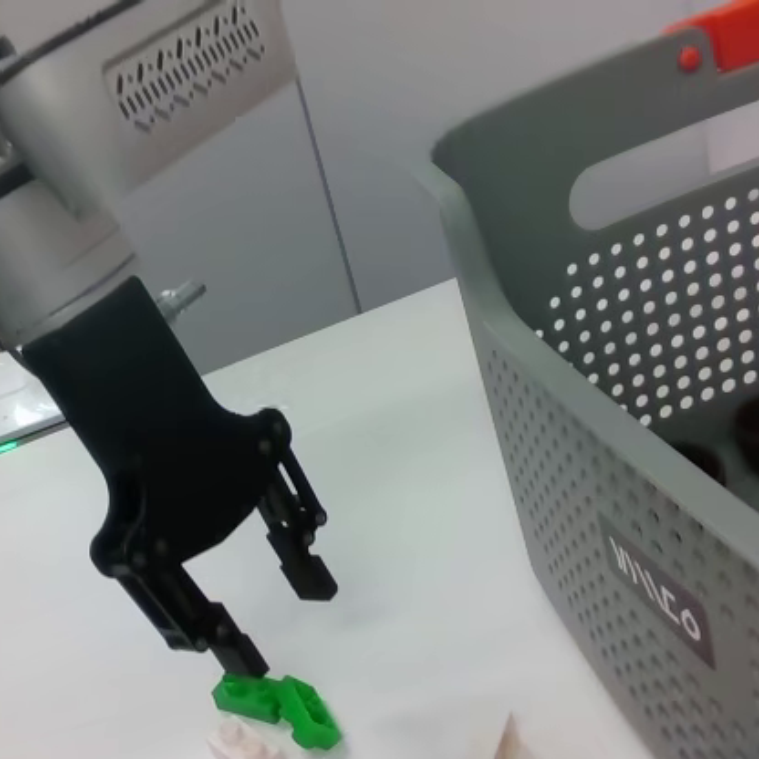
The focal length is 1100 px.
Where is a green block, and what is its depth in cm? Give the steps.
Location: (289, 708)
Edges: (285, 680), (325, 749)
Size in the image = √((325 - 285)² + (749 - 680)²) = 80 px
True size ≈ 3.3 cm
Depth = focal length × true size / size in the image = 1100 × 3.3 / 80 = 45.4 cm
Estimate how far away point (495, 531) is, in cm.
51.2
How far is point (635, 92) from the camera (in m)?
0.426
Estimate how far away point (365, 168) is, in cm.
87.8
